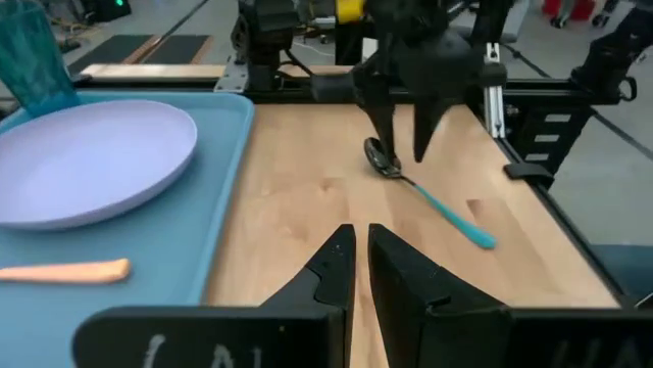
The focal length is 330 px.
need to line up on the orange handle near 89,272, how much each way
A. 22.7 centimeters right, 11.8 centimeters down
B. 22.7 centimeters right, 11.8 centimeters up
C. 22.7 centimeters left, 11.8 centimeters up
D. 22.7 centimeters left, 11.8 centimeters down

D

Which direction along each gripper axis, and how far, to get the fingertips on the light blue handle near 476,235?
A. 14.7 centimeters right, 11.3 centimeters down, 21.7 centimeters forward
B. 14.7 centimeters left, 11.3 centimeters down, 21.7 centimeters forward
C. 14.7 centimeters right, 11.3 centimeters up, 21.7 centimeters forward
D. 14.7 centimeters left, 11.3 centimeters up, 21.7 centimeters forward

A

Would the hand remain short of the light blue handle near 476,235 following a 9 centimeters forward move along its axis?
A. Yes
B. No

A

